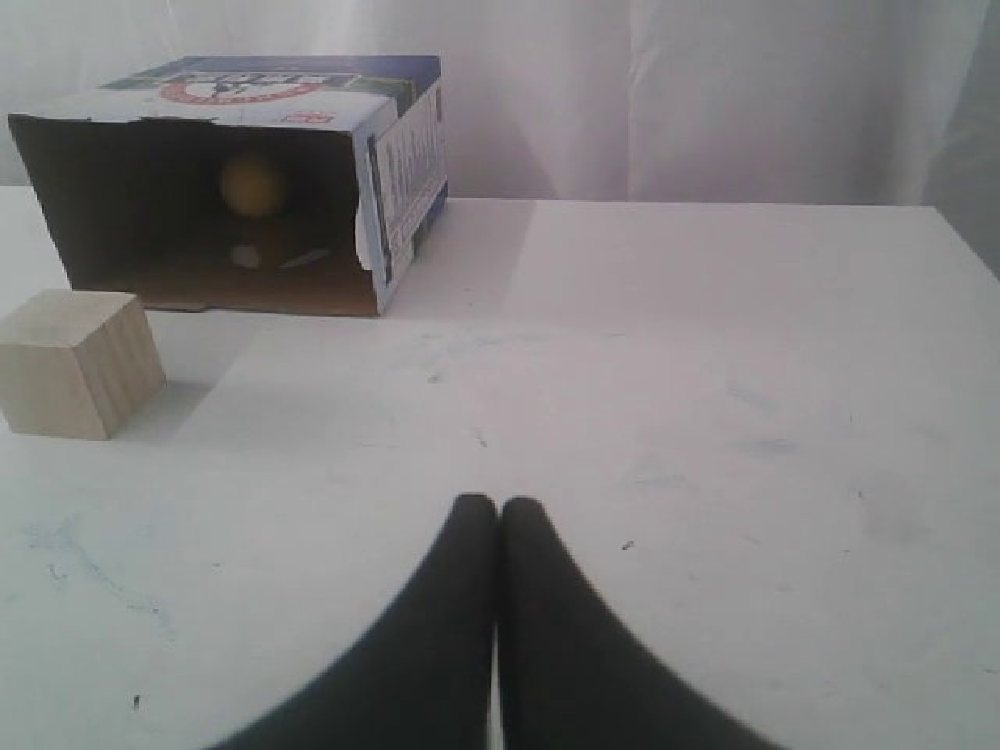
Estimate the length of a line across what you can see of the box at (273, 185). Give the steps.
Real size ≈ 32.1 cm
Edges: (33, 185), (447, 185)
Size in pixels = 447 - 33 = 414 px
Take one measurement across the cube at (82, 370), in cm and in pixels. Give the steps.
Real size ≈ 8.4 cm
Edges: (82, 292), (82, 438)
Size in pixels = 438 - 292 = 146 px
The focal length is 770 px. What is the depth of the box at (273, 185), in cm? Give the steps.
Depth = focal length * real size / size in pixels = 770 * 32.1 / 414 = 59.7 cm
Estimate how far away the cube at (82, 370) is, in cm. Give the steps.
Depth = focal length * real size / size in pixels = 770 * 8.4 / 146 = 44.3 cm
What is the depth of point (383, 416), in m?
0.443
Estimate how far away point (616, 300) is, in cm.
55.0
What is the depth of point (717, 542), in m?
0.351
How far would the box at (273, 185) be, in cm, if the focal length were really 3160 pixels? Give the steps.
Depth = focal length * real size / size in pixels = 3160 * 32.1 / 414 = 245.0 cm
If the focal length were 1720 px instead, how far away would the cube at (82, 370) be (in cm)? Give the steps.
Depth = focal length * real size / size in pixels = 1720 * 8.4 / 146 = 99.0 cm
